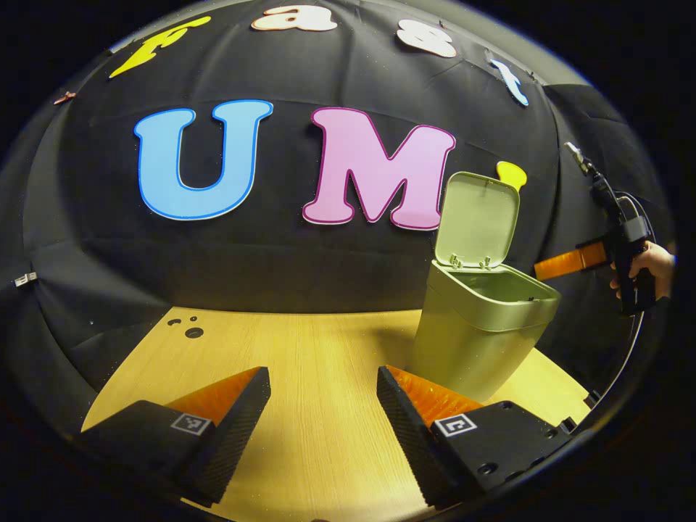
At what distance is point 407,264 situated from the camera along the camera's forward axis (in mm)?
622

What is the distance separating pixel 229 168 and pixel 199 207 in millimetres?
113

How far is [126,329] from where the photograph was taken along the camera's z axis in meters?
0.438

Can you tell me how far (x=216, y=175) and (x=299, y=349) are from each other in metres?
0.483

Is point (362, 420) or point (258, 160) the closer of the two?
point (362, 420)

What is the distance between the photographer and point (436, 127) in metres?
0.470

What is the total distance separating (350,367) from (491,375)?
30.1cm

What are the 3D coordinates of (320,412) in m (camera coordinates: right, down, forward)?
(-0.041, 0.307, 0.329)

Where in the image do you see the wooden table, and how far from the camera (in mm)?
[306, 349], 516 mm

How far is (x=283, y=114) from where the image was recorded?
37.4 centimetres

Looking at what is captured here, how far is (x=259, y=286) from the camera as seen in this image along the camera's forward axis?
564mm

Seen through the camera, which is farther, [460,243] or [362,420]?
[460,243]

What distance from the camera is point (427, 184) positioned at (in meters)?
0.519

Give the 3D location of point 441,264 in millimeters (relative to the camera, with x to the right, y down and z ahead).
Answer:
(183, 8, 427)

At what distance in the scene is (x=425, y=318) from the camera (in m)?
0.426

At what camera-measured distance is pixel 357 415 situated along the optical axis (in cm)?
33.1

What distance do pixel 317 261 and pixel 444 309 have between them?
0.325 metres

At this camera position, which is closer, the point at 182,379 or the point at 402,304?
the point at 182,379
